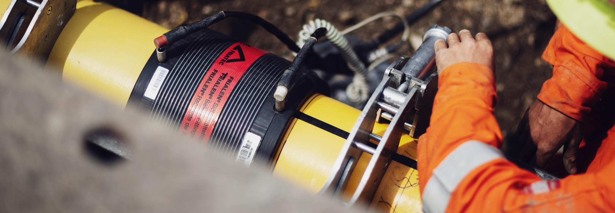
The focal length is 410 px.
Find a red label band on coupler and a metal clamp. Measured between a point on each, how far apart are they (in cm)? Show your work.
Red label band on coupler: at (216, 90), depth: about 80.0 cm
Metal clamp: at (391, 111), depth: about 72.2 cm
Difference in the image plane: about 33.1 cm
Depth difference = 80.0 - 72.2 = 7.8 cm
Straight-line distance = sqrt(difference in the image plane^2 + depth difference^2) = sqrt(33.1^2 + 7.8^2) = 34.0 cm
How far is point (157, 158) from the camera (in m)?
0.42
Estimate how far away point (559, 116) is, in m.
0.85
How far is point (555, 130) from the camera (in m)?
0.87
